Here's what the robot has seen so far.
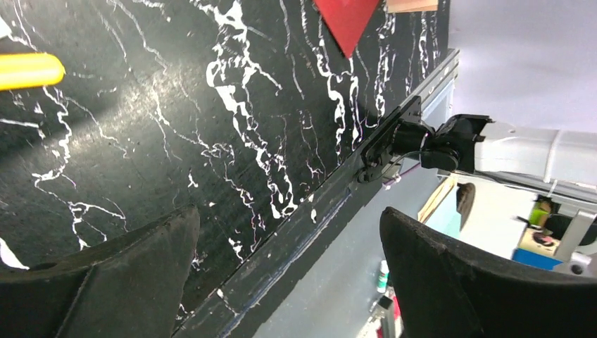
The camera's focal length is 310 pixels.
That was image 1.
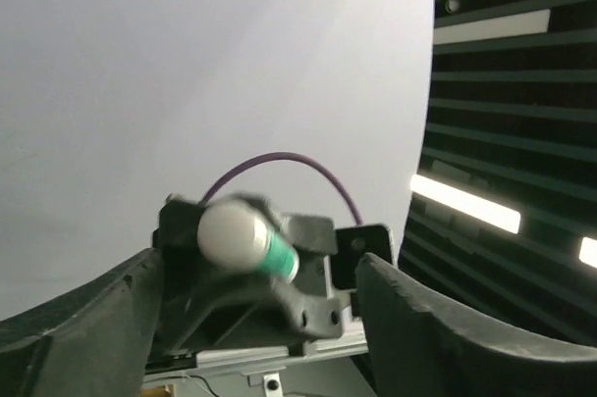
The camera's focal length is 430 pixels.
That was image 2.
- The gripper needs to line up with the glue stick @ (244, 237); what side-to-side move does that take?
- The off-center distance of the glue stick @ (244, 237) from the gripper centerline is 0.4 cm to the left.
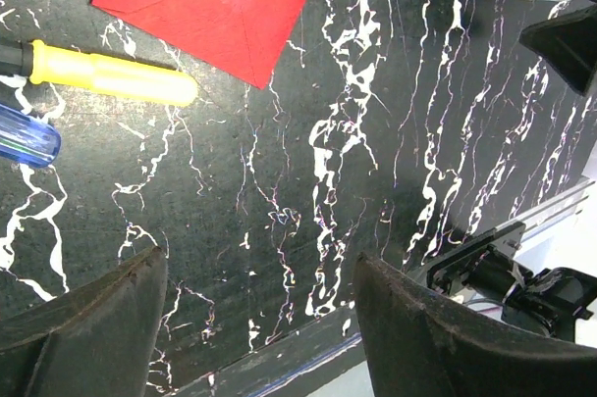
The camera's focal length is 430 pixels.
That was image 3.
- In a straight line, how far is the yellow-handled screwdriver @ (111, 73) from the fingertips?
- Right now, the yellow-handled screwdriver @ (111, 73) is 11.8 cm from the gripper tips.
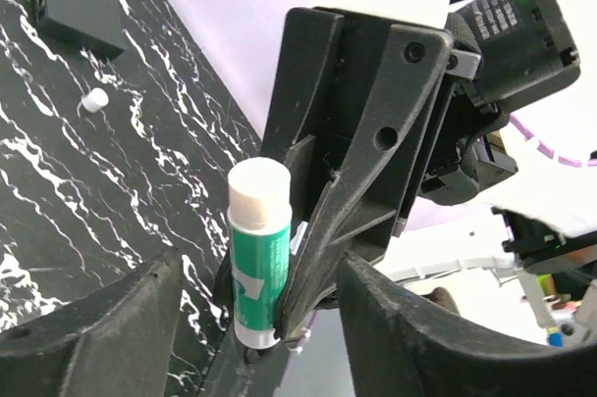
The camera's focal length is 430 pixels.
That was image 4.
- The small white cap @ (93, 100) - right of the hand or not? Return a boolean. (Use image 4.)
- False
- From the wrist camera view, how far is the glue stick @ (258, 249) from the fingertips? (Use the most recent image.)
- The glue stick @ (258, 249) lies roughly 2.1 cm from the fingertips.
